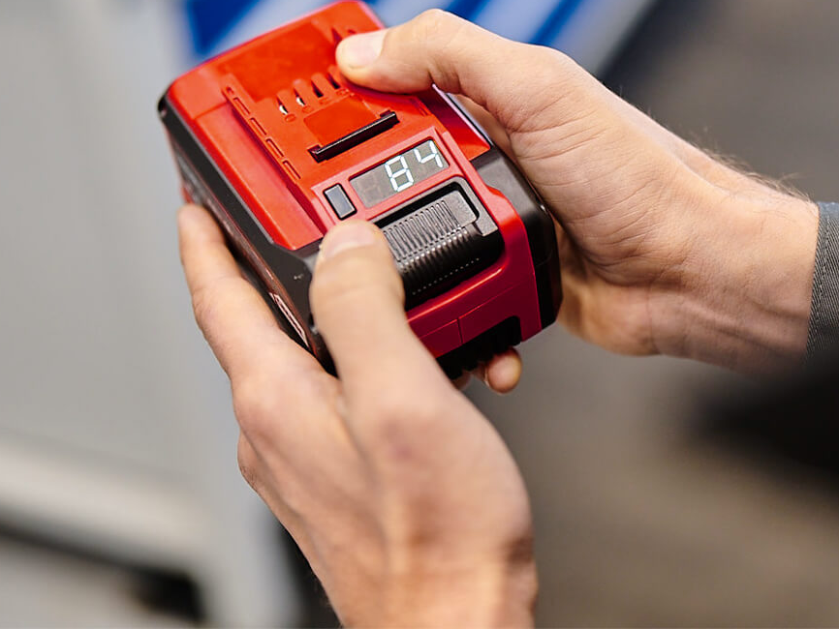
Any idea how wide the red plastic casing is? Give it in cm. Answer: roughly 6.5 centimeters
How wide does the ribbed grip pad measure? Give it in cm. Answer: I'd say 3.0 centimeters.
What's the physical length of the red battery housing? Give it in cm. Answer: My estimate is 13.0 centimeters.
